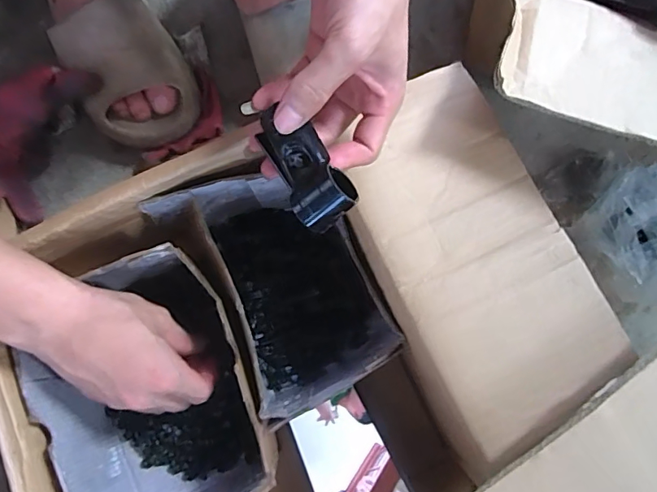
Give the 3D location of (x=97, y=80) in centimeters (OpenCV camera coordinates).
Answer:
(-22.4, -16.1, 46.3)

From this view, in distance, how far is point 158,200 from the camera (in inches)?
14.80

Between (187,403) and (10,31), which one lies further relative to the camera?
(10,31)

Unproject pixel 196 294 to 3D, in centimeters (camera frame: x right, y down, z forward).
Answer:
(-12.4, 4.5, 44.8)

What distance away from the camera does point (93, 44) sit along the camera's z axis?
45.7 centimetres

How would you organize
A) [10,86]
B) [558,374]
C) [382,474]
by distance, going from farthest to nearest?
[10,86] > [382,474] > [558,374]

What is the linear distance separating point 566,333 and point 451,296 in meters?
0.084

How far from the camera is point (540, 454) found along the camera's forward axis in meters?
0.291

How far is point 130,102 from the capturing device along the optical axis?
0.472m

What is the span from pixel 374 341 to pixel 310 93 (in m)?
0.265

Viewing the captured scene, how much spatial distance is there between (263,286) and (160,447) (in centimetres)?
17.4

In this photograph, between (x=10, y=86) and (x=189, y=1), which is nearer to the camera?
(x=10, y=86)

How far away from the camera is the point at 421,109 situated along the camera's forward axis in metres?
0.374

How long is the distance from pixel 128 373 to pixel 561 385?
0.300 metres

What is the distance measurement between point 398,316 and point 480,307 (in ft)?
0.196

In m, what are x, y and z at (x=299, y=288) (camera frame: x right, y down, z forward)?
(-0.026, 0.039, 0.437)

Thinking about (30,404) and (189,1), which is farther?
(189,1)

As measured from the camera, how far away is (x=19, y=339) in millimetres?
319

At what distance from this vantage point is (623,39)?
0.360 meters

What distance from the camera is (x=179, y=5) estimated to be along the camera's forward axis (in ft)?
1.780

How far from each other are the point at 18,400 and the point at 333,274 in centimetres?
26.8

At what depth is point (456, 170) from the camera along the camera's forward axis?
363 millimetres

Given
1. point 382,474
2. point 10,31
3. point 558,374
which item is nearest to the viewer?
point 558,374
